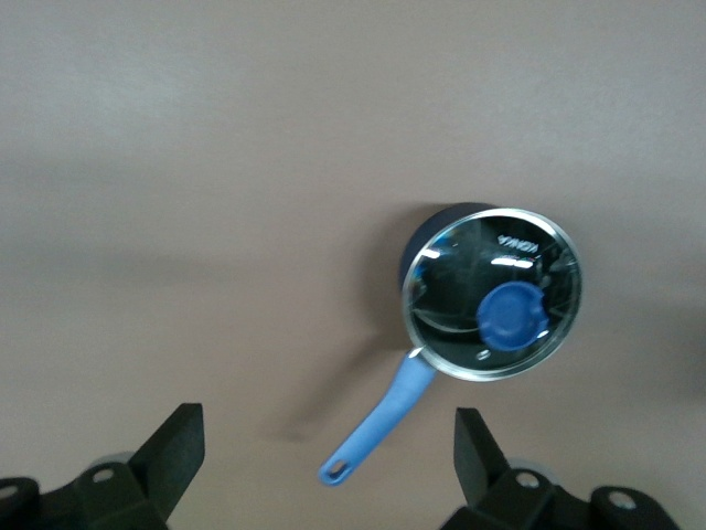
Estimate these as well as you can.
Which of pixel (189, 148) or pixel (245, 449) is the shorter distance from the camera? pixel (189, 148)
Which of pixel (352, 447) or pixel (418, 407) is the shorter distance from the camera? pixel (352, 447)
what depth is pixel (571, 218) at
(in cm) Leave out the unit. 47.1
What depth does the camera see pixel (407, 148) at, in cm? Leave out the unit. 44.4
